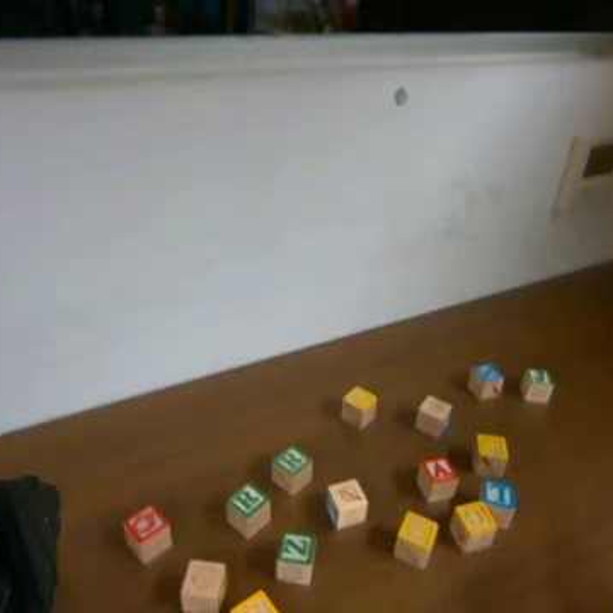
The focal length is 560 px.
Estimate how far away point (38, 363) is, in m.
0.594
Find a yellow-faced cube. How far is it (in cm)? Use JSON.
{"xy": [474, 527], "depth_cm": 51.6}
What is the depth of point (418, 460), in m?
0.621
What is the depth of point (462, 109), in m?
0.710
